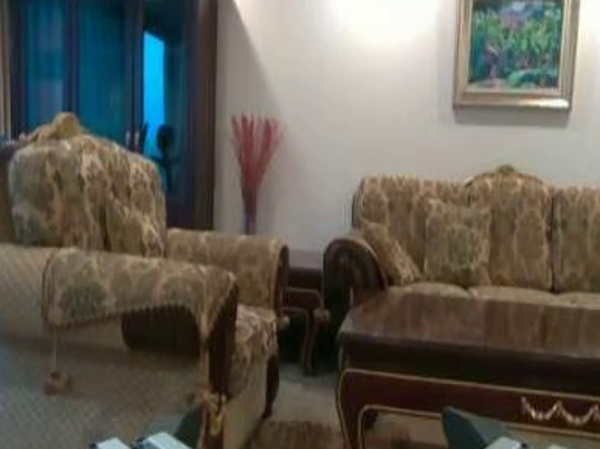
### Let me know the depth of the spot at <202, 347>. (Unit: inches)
Around 61.7 in.

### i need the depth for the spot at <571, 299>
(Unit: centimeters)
Close to 293.5 cm.

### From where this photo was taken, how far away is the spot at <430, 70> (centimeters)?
Roughly 362.2 cm from the viewpoint.

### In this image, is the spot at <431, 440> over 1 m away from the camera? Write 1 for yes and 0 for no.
1

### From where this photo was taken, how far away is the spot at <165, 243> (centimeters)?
The spot at <165, 243> sits about 247.9 cm away.

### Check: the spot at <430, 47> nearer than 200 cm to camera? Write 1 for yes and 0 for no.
0

